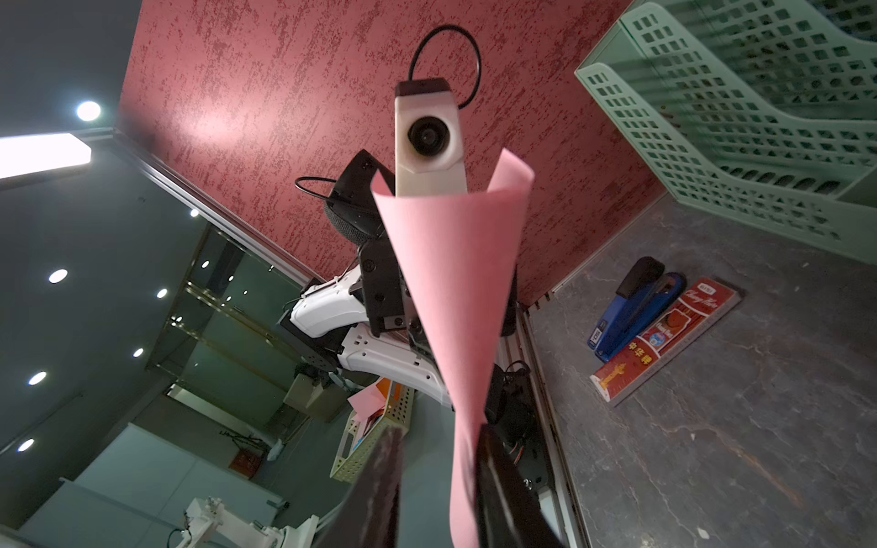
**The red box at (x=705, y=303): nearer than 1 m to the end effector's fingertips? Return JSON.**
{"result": true}

